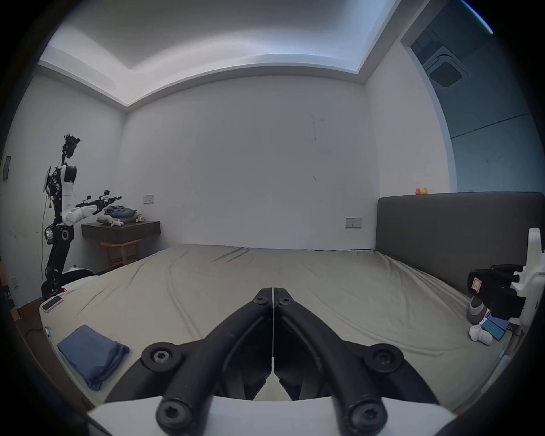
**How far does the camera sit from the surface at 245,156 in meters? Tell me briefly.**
I'd say 1.39 m.

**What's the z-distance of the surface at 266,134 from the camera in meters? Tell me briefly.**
1.37 m.

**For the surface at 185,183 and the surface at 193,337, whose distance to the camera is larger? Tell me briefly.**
It would be the surface at 185,183.

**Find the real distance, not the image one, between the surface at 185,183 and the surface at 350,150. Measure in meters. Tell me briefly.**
That's roughly 1.64 m.

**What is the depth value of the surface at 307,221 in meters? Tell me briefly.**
1.41 m, roughly.

